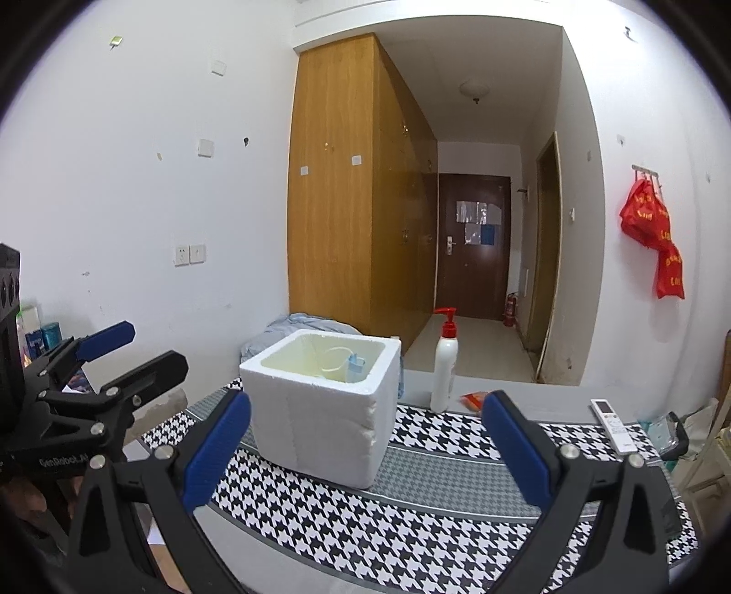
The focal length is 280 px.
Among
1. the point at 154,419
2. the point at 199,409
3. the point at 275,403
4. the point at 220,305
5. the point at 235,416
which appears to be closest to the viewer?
the point at 235,416

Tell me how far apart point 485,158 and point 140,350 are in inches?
165.79

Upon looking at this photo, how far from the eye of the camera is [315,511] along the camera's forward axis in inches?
11.09

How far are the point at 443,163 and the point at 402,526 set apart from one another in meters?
4.14

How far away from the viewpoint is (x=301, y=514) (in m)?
0.28

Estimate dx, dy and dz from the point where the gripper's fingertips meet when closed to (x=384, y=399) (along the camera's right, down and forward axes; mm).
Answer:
(22, 73, 208)

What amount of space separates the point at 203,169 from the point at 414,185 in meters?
1.87

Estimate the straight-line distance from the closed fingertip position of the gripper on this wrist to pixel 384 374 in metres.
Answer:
0.20

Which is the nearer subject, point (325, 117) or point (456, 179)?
point (325, 117)

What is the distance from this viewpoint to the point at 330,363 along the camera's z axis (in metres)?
0.47

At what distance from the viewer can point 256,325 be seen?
5.188ft

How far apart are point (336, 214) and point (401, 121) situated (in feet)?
3.56

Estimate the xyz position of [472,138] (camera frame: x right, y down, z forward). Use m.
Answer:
(1.455, -2.374, 3.114)

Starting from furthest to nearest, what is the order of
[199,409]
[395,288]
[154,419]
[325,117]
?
[395,288]
[325,117]
[154,419]
[199,409]

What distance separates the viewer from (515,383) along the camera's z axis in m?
0.59

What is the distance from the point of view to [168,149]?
84.0 cm

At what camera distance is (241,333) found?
4.806 ft

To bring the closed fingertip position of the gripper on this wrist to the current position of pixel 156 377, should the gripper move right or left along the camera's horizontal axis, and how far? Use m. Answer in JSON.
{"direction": "left", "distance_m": 0.104}

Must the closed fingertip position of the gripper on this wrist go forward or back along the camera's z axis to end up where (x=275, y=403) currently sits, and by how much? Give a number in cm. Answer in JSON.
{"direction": "forward", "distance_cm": 18.7}

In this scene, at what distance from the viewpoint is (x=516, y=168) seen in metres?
3.11

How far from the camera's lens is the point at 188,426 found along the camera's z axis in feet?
1.36

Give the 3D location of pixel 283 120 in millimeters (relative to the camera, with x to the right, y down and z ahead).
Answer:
(-537, -1244, 1466)

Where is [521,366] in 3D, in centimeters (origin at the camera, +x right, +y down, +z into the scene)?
(143.7, 51.0, 228.4)

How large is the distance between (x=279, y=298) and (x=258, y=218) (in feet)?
1.76

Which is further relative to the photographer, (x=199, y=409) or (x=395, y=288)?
(x=395, y=288)

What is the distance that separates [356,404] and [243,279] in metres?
1.36
